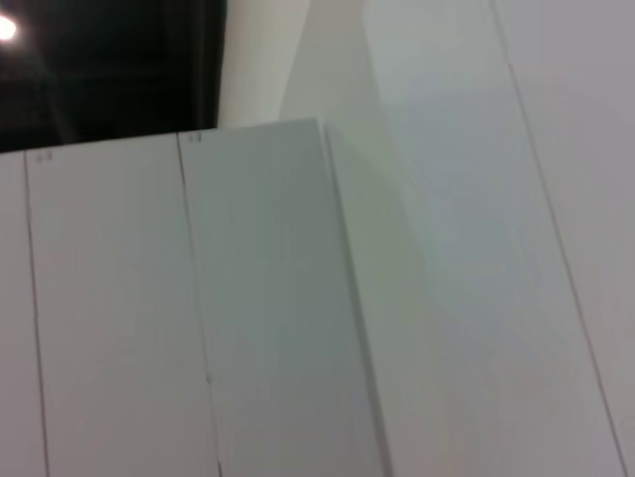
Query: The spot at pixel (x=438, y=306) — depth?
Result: 0.96 metres.
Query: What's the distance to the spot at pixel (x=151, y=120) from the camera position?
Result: 5.46 metres.
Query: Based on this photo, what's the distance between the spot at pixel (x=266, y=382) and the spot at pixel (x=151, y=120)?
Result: 4.52 metres.
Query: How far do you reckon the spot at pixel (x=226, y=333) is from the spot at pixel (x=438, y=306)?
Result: 0.64 metres.
